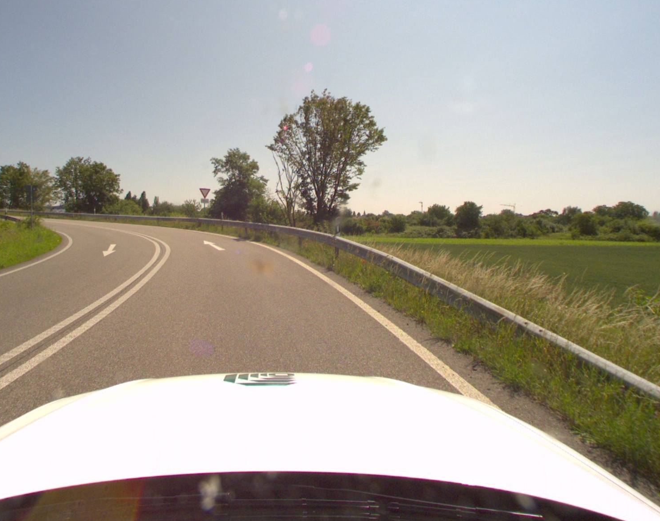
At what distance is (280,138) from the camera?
23331 mm

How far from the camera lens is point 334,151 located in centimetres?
2496

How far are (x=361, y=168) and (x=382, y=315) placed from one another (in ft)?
61.6

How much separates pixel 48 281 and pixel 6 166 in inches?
2936

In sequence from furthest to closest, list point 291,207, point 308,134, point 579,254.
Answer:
point 579,254
point 291,207
point 308,134

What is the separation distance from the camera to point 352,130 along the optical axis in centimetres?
2370

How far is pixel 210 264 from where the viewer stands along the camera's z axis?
11628 mm

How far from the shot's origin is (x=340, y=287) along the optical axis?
8.41 metres

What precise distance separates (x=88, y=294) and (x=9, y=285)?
2.56 metres

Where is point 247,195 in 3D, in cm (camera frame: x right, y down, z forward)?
(-656, -500, 3308)

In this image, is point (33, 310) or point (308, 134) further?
point (308, 134)

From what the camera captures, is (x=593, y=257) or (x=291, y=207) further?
(x=593, y=257)

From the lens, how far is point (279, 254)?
1407 cm

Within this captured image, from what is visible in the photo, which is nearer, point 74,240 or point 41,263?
point 41,263

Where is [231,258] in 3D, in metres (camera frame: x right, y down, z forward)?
(-3.10, -0.07, 13.23)

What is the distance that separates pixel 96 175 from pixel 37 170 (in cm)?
1949

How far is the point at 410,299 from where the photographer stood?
6.93m

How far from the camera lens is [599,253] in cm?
5143

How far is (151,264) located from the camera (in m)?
11.7

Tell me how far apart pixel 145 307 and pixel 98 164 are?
5319cm

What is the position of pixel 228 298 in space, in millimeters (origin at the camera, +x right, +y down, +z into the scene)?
(-1742, 644, 7288)

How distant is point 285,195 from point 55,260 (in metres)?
17.7

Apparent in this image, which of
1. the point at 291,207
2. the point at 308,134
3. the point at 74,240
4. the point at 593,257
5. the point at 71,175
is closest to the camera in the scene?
the point at 74,240
